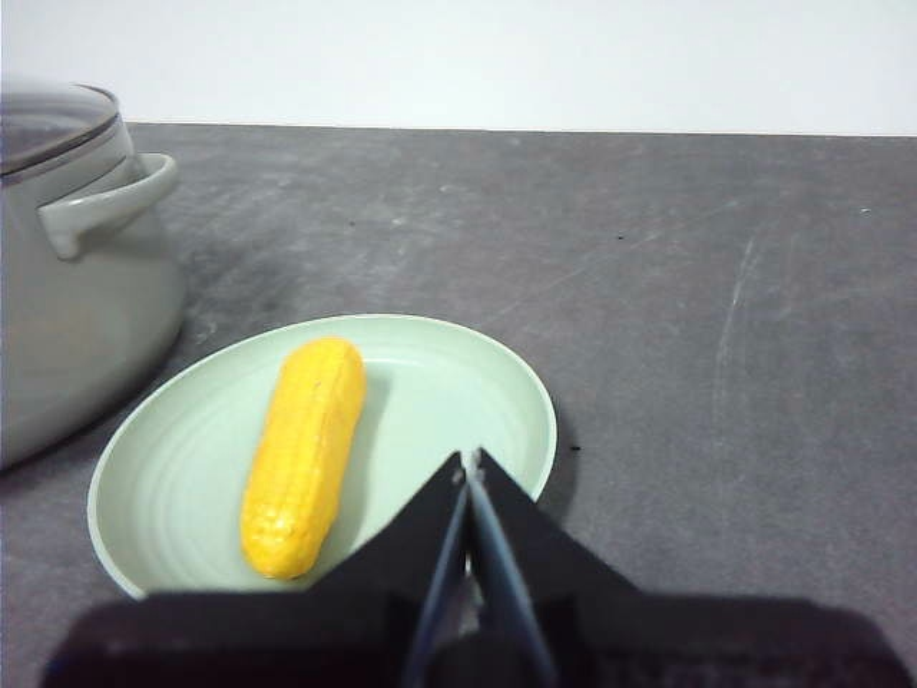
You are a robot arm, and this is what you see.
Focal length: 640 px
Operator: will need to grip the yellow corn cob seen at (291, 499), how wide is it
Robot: 3.6 centimeters.
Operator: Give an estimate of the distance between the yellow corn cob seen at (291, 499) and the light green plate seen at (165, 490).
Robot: 8.4 centimeters.
